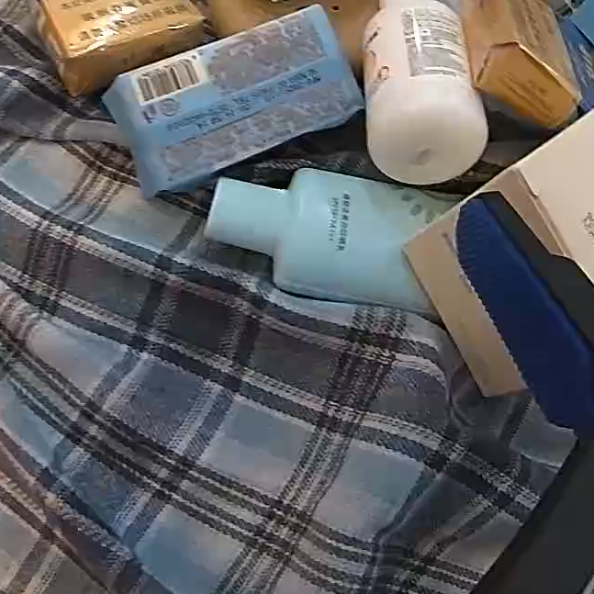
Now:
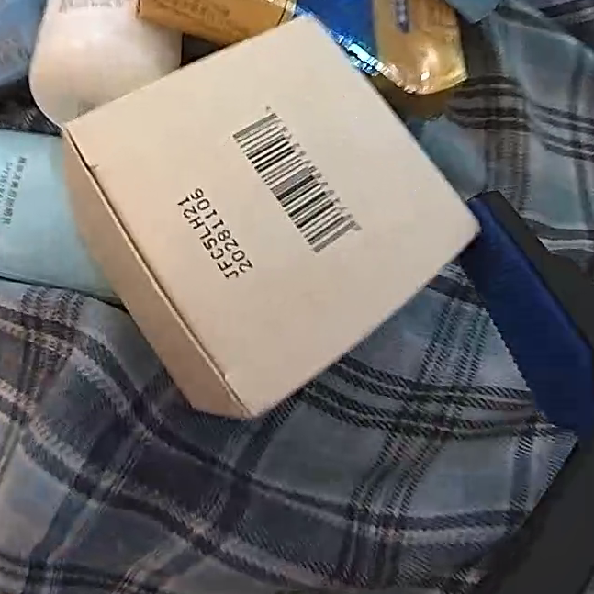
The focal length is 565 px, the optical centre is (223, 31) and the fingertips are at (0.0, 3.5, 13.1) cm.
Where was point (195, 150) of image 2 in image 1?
[583, 187]
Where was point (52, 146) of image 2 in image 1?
[366, 186]
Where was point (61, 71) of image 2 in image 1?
[410, 124]
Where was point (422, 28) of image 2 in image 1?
out of view
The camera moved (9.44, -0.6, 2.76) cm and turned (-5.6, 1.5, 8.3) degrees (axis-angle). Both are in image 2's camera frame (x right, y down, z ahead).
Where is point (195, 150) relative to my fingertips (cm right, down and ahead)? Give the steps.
Same point in image 1: (583, 187)
Lens distortion: too large to triangulate
Depth by eye ≈ 9.4 cm
Right of the camera = (x - centre x) × depth / focal length = (195 - 223) × 9.4 / 565 = -0.5 cm
Down from the camera = (y - centre y) × depth / focal length = (150 - 31) × 9.4 / 565 = 2.0 cm
From the fingertips = (right, down, depth) - fingertips = (-0.5, 2.0, 9.4) - (0.0, 3.5, 13.1) = (-0.5, -1.5, -3.7) cm
Is that point where the fingertips would close? no
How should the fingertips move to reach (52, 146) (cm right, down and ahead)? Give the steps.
Same point in image 1: (366, 186)
Lens distortion: small
Corrected for the turn = (366, 186) rotated by (5.6, -1.5, -8.3) degrees = (364, 107)
Parallax in x = 364 - 52 = 312 px
Pixels from centre = 364 - 223 = 141 px
Depth = (focal length × move right - pixels from centre × move ahead) / parallax = (565 × 9.44 - 141 × 2.76) / 312 = (5333.6 - 389.16) / 312 = 4944.44 / 312 = 15.8 cm
Right of the camera ≈ -5.0 cm
Down from the camera ≈ 3.4 cm
From the fingertips = (right, down, depth) - fingertips = (-5.0, 3.4, 15.8) - (0.0, 3.5, 13.1) = (-5.0, -0.1, 2.7) cm
Is that point where the fingertips would close? no
